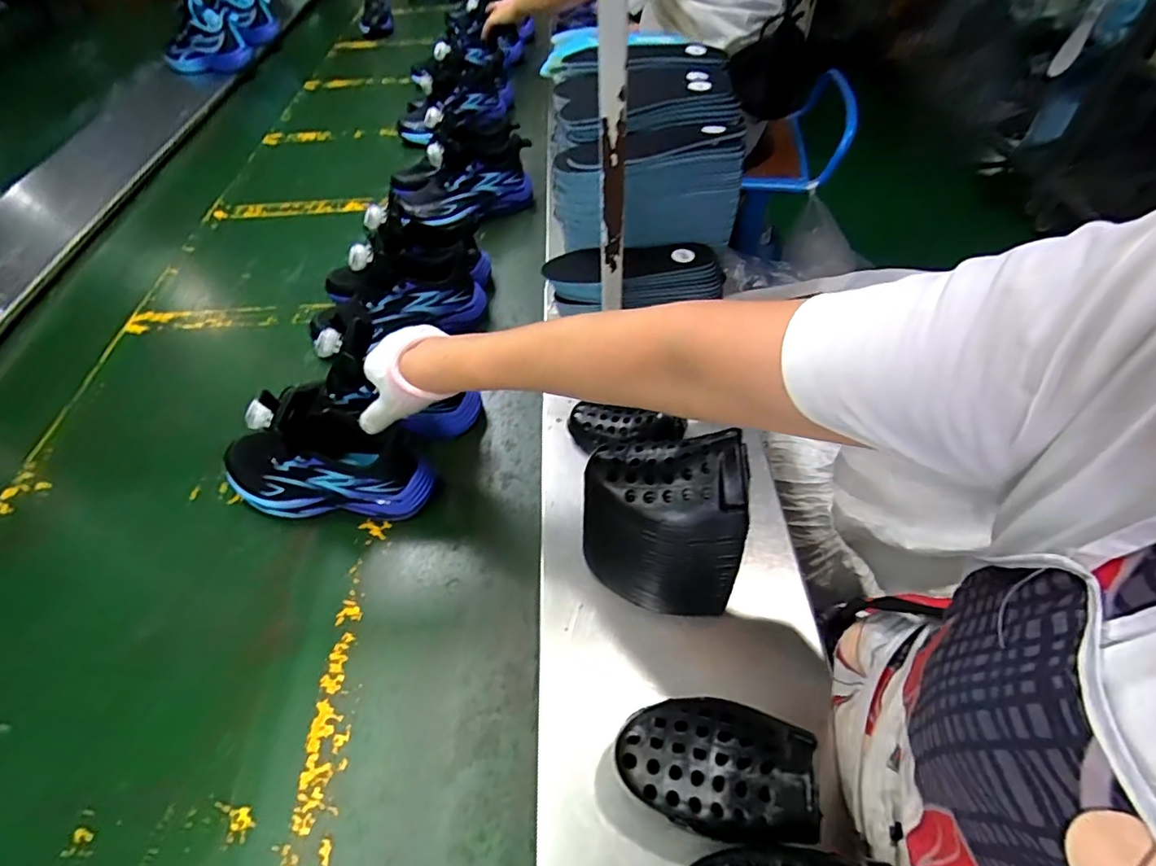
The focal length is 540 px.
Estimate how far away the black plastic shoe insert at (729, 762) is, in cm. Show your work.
Edge pixels: (616, 767), (814, 767)
Real size: about 12.9 cm
Size in pixels = 814 - 616 = 198 px
Depth = focal length * real size / size in pixels = 540 * 12.9 / 198 = 35.2 cm
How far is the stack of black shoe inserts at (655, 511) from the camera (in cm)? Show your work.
Edge pixels: (668, 441), (667, 614)
Real size: about 14.5 cm
Size in pixels = sqrt((668 - 667)^2 + (614 - 441)^2) = 173 px
Depth = focal length * real size / size in pixels = 540 * 14.5 / 173 = 45.3 cm
